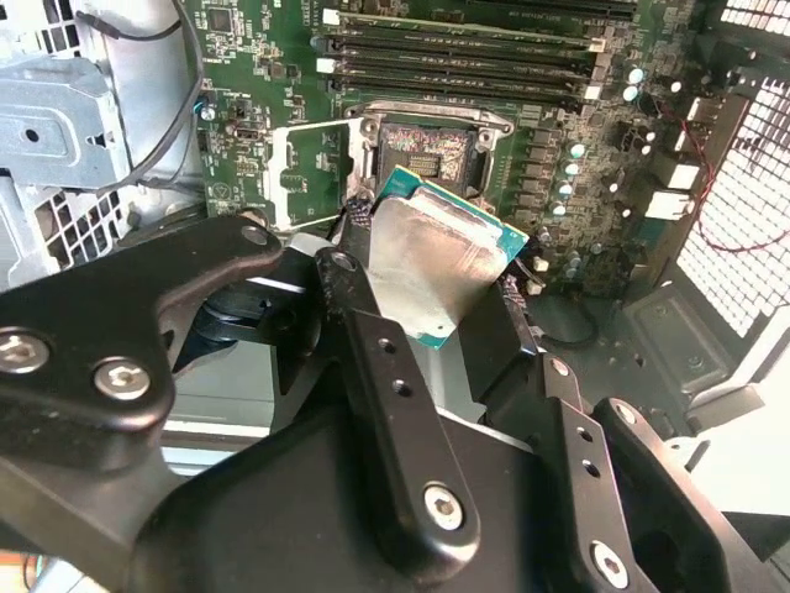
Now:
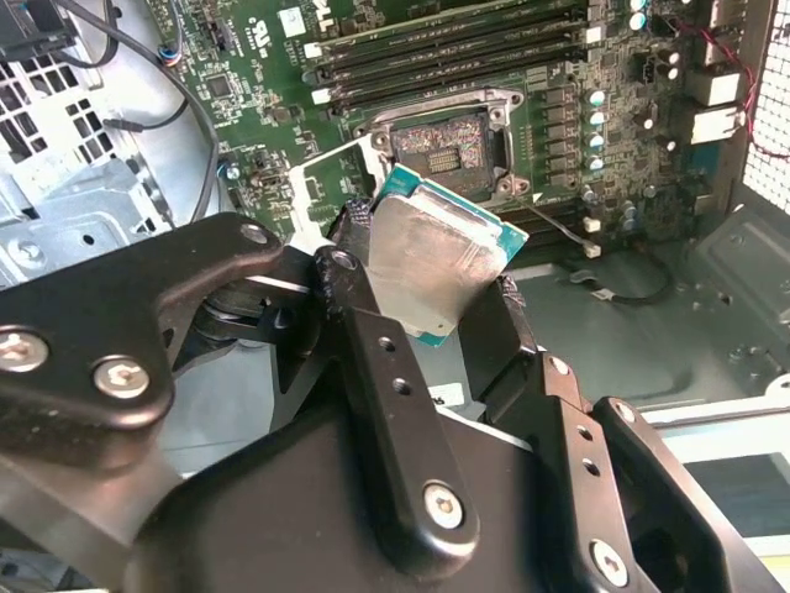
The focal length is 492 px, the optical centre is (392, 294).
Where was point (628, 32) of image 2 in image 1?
[619, 101]
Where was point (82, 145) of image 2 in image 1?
[46, 30]
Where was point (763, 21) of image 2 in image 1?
[730, 129]
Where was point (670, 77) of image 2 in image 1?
[643, 152]
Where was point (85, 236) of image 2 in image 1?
[29, 131]
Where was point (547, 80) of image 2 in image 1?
[538, 120]
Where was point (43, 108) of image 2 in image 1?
out of view
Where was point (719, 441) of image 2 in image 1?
hidden
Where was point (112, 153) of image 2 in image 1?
[77, 51]
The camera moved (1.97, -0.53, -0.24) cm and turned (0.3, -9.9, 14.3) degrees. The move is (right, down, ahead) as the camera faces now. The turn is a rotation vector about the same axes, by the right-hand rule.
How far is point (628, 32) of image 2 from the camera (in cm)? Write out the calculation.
In image 1: (619, 101)
Lens distortion: small
With the camera's turn undone = (619, 101) rotated by (-0.3, 9.9, -14.3) degrees = (668, 20)
Disparity in x = 668 − 628 = 40 px
Pixels from centre = 668 − 392 = 276 px
Depth = (focal length × move right − pixels from centre × move ahead) / disparity = (492 × 1.97 − 276 × (-0.24)) / 40 = (969.24 − (-66.24)) / 40 = 1035.48 / 40 = 25.9 cm
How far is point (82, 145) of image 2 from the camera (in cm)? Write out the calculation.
In image 1: (46, 30)
Lens distortion: small
With the camera's turn undone = (46, 30) rotated by (-0.3, 9.9, -14.3) degrees = (114, 134)
Disparity in x = 114 − 82 = 32 px
Pixels from centre = 114 − 392 = -278 px
Depth = (focal length × move right − pixels from centre × move ahead) / disparity = (492 × 1.97 − (-278) × (-0.24)) / 32 = (969.24 − 66.72) / 32 = 902.52 / 32 = 28.2 cm
